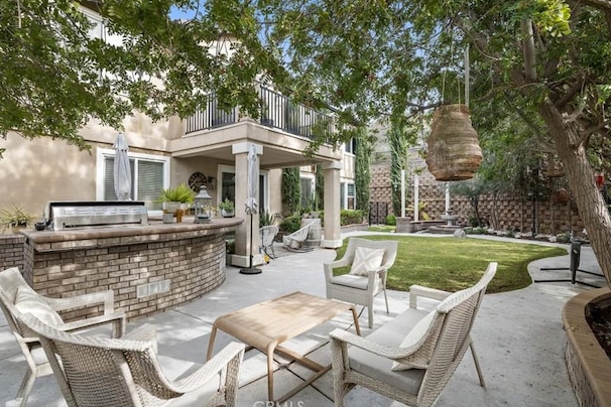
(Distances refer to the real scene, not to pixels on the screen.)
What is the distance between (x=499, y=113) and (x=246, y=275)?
567 centimetres

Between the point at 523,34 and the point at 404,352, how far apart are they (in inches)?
117

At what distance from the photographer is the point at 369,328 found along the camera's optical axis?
3977 millimetres

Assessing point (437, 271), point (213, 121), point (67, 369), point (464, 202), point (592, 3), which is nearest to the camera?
point (67, 369)

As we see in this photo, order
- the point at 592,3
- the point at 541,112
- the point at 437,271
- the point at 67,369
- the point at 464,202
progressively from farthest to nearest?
the point at 464,202 → the point at 437,271 → the point at 541,112 → the point at 592,3 → the point at 67,369

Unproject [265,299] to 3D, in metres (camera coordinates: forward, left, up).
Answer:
(5.09, 0.64, -1.55)

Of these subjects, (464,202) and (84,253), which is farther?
(464,202)

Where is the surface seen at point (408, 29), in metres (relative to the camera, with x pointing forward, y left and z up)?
(4.19, -1.38, 2.32)

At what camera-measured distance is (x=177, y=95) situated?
13.6 feet

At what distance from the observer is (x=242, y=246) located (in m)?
7.53

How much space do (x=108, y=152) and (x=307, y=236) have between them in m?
6.02

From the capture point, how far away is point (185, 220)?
6374 mm

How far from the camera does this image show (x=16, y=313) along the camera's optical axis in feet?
5.45

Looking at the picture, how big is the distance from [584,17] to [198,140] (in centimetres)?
763

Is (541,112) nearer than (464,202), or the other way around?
(541,112)

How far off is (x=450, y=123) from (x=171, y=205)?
469 centimetres

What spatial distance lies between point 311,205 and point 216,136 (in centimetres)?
737

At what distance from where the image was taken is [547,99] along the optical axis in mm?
3255

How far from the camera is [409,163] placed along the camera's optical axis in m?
19.4

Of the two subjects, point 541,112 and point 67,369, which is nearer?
point 67,369

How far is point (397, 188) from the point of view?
61.4ft

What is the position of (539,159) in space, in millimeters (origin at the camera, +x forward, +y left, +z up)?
(12286, -9113, 1708)

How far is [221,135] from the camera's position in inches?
307
